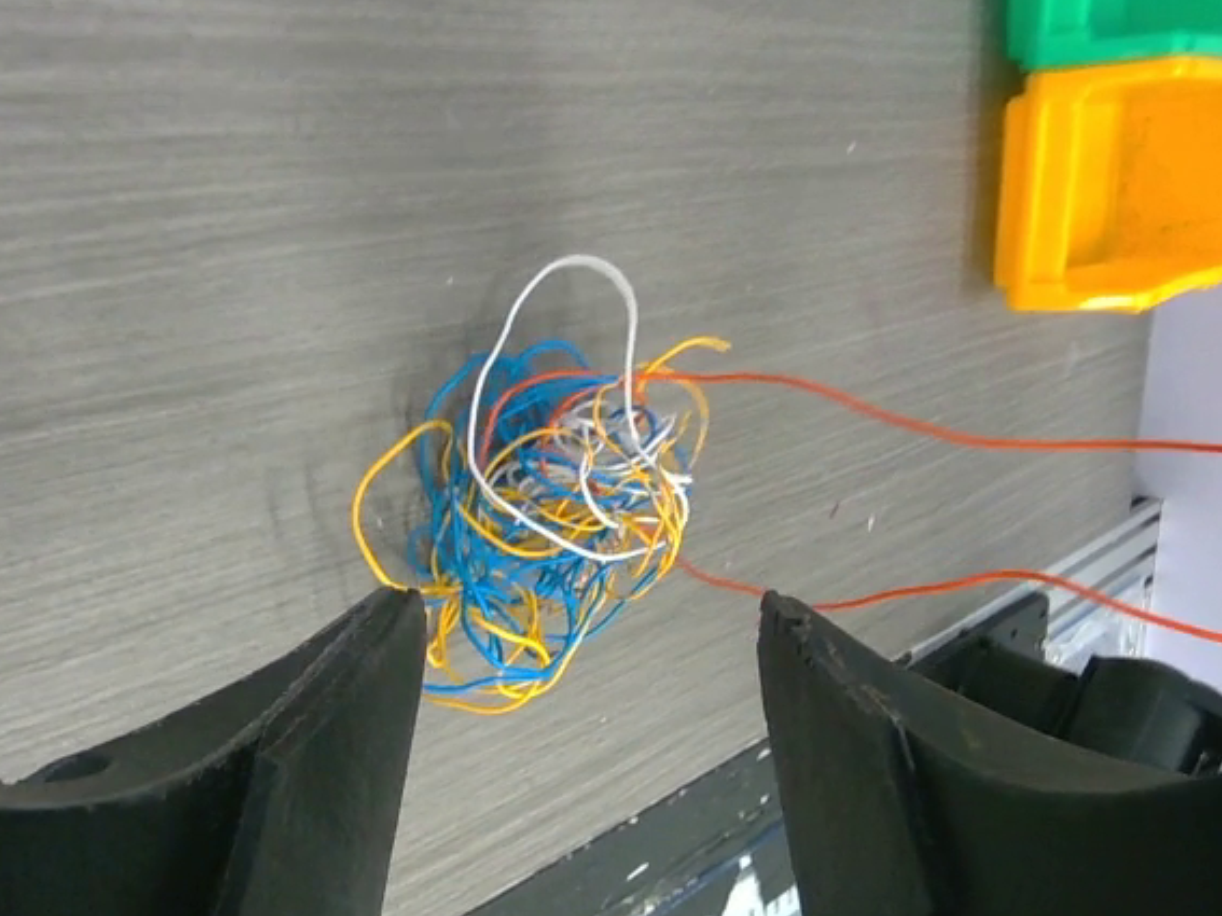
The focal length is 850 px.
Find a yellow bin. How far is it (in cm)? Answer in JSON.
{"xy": [1130, 160], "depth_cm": 54.2}
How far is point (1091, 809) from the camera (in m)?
0.049
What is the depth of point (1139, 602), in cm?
74.1
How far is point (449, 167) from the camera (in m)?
0.279
